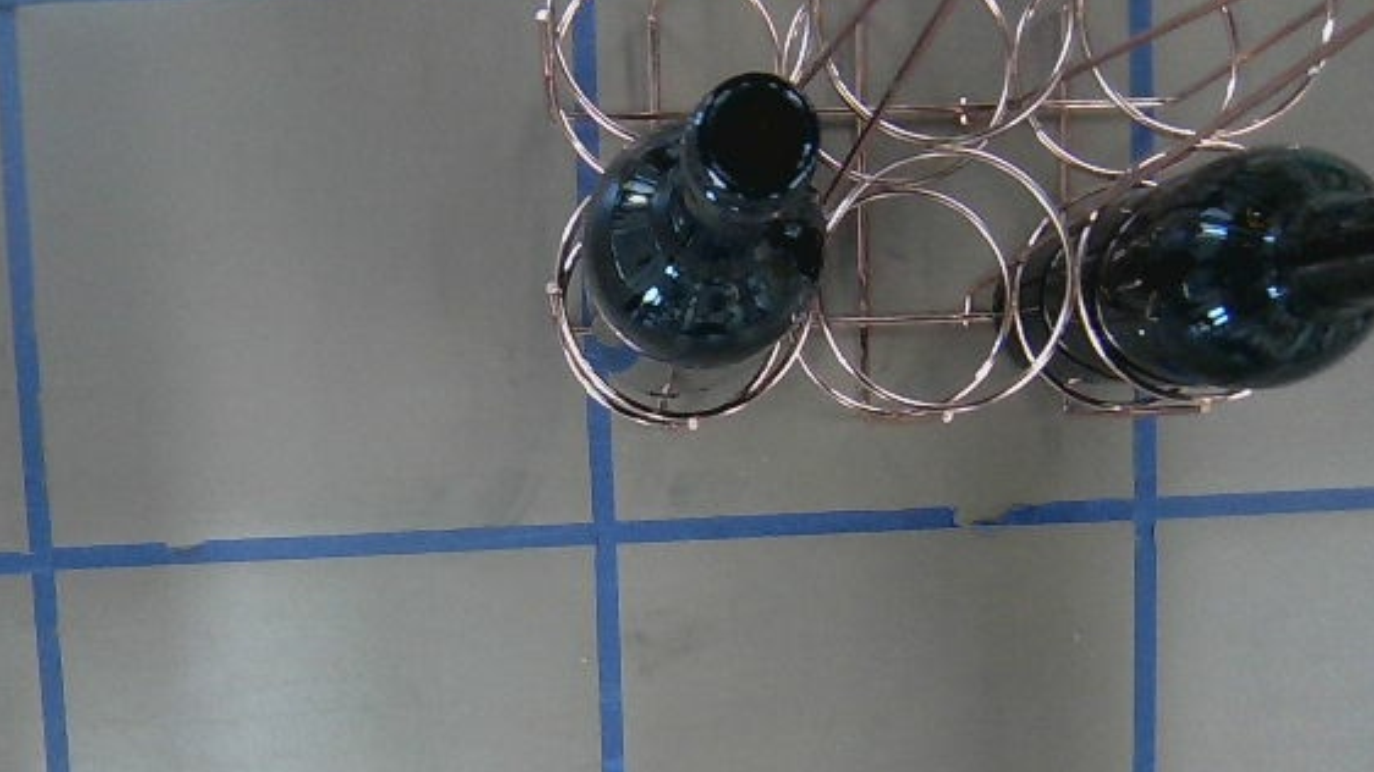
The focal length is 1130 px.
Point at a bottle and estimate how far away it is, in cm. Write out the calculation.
Location: (663, 228)
Opposite edges: (587, 219), (822, 219)
Apparent size = 822 - 587 = 235 px
Actual size ≈ 6.7 cm
Distance from the camera = focal length * actual size / apparent size = 1130 * 6.7 / 235 = 32.2 cm
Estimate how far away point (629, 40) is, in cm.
47.3
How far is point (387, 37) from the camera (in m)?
0.472
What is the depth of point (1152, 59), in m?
0.479
